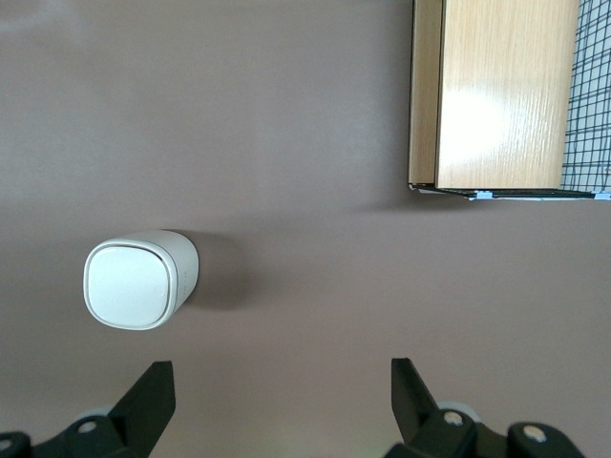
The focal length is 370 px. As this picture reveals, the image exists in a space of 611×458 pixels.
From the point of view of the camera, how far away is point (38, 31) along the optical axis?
0.592 meters

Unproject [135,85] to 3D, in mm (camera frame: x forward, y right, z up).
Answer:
(601, -288, 238)

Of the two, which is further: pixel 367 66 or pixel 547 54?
pixel 367 66

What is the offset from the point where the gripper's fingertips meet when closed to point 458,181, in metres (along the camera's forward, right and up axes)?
(0.303, 0.196, 0.113)

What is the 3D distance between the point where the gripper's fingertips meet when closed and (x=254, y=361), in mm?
555

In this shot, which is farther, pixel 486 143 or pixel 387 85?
pixel 387 85

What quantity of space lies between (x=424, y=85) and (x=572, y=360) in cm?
55.3

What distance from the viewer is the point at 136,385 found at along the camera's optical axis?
11.6 cm

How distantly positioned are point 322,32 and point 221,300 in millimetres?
479

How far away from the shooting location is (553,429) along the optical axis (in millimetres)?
90

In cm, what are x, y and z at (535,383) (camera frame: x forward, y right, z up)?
(66.4, 41.1, -28.0)

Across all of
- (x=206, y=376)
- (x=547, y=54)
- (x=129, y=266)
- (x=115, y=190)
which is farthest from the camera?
(x=206, y=376)

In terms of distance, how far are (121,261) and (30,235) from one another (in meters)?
0.274

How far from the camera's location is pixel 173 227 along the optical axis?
2.085 feet

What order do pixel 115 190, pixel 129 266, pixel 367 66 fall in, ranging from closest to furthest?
1. pixel 129 266
2. pixel 367 66
3. pixel 115 190

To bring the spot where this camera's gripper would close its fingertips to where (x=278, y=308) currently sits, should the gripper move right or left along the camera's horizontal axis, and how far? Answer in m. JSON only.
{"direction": "left", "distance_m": 0.046}

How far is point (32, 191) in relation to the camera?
0.631m

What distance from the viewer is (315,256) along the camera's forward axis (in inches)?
25.11

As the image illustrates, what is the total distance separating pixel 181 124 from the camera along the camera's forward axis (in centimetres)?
60.9

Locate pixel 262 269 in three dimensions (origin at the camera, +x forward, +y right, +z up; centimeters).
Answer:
(64.3, -8.3, -7.0)

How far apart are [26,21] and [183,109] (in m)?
0.285

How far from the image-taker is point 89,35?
0.591 metres

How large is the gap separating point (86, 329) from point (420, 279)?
610 millimetres

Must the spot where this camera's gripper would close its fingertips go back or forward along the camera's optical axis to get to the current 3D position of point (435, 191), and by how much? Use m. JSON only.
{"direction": "forward", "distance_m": 0.319}

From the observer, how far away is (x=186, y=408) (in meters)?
0.688

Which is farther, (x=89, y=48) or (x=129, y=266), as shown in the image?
(x=89, y=48)

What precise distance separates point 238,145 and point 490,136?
1.242ft
